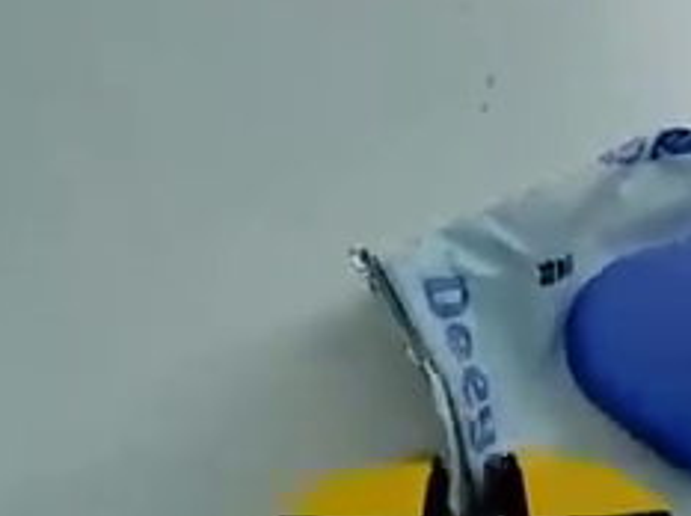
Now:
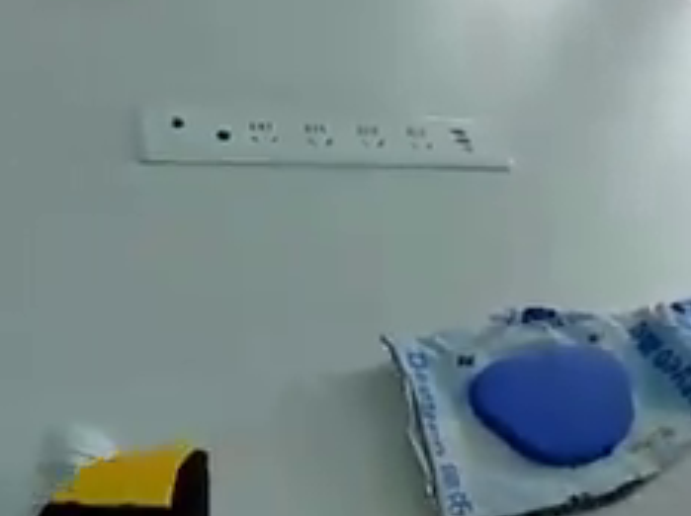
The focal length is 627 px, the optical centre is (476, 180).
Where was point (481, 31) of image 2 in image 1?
out of view
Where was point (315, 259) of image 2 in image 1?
[226, 57]
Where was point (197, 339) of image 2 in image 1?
out of view
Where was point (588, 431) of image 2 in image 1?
out of view
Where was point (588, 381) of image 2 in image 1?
out of view
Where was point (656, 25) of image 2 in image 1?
out of view
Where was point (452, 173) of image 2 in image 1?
out of view
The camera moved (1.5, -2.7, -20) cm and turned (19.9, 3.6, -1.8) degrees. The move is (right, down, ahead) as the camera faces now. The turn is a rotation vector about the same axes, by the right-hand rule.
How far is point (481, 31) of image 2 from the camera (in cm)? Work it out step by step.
Match in image 1: out of view, so can't triangulate
Depth ≈ 70.1 cm
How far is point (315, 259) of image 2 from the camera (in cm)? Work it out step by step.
Match in image 1: (226, 57)
Lens distortion: too large to triangulate
Depth ≈ 36.4 cm
